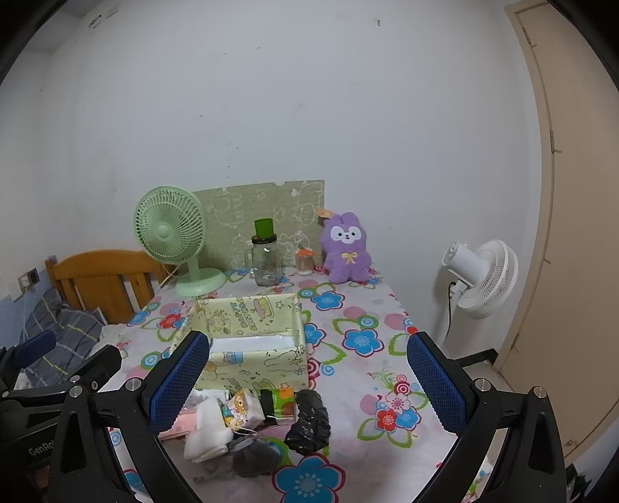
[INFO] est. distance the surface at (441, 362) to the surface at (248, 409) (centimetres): 24.3
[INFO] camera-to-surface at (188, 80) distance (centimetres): 53.9
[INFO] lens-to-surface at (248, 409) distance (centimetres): 24.0
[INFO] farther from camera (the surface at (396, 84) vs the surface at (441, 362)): surface at (396, 84)
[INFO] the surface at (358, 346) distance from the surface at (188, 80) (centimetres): 91.6
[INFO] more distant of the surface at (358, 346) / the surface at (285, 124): surface at (285, 124)
